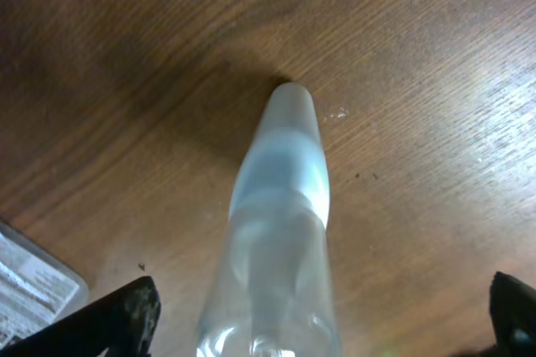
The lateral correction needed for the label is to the left.
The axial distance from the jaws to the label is 7.8 centimetres.
